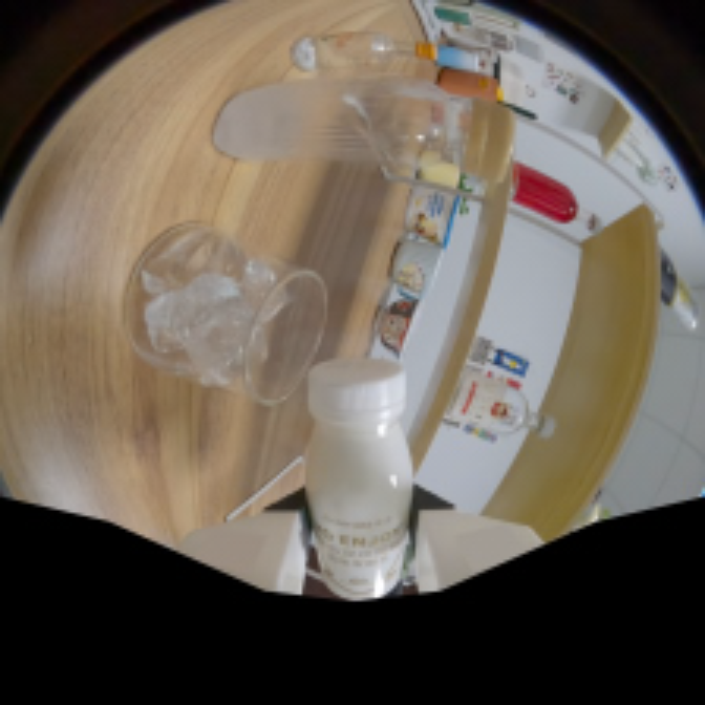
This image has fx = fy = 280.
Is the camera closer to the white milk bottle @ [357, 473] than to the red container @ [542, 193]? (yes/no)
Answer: Yes.
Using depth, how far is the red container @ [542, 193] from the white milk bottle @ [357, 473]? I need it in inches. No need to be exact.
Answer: 9
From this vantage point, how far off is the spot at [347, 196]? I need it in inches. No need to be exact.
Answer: 11
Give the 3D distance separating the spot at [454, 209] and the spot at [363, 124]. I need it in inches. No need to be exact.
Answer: 20
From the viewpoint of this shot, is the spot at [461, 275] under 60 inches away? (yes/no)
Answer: No.
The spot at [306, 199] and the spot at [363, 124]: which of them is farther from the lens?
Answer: spot at [306, 199]
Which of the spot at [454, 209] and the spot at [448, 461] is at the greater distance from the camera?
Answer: spot at [448, 461]
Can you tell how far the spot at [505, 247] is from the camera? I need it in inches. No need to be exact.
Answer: 67
